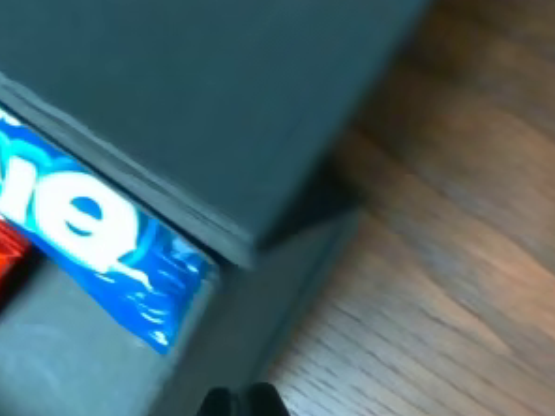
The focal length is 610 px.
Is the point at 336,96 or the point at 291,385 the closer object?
the point at 336,96

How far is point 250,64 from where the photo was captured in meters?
0.09

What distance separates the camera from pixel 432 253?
0.526 ft

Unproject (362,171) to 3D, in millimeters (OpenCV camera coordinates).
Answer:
(22, -10, 164)

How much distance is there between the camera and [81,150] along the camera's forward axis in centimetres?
9.4

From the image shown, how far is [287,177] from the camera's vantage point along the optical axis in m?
0.09

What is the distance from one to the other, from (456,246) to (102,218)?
0.09m

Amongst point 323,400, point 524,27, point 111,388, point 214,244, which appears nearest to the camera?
point 214,244

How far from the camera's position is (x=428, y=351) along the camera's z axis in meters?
0.16

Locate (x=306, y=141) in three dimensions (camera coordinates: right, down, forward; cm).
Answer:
(0.4, -1.0, 9.0)

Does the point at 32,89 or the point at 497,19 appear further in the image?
the point at 497,19

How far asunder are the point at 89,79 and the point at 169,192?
0.02 meters

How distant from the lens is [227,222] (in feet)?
0.29

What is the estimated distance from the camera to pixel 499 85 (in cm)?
15.0

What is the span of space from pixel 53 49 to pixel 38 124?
0.01m

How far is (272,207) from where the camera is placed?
87 millimetres

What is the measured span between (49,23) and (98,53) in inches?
0.44

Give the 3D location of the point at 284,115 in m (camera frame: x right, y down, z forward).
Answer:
(0.001, -0.014, 0.091)

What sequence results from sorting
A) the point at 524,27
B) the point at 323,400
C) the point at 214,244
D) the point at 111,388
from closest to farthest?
the point at 214,244 → the point at 524,27 → the point at 323,400 → the point at 111,388

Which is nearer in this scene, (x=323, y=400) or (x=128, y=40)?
(x=128, y=40)

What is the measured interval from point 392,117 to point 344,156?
16mm

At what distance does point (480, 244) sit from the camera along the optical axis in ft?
0.51
